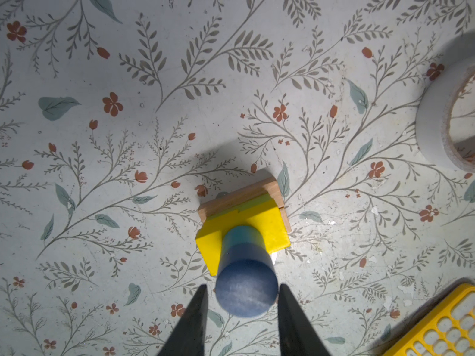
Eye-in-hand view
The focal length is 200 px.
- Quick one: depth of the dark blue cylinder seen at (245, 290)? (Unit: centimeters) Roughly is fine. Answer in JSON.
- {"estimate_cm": 9}
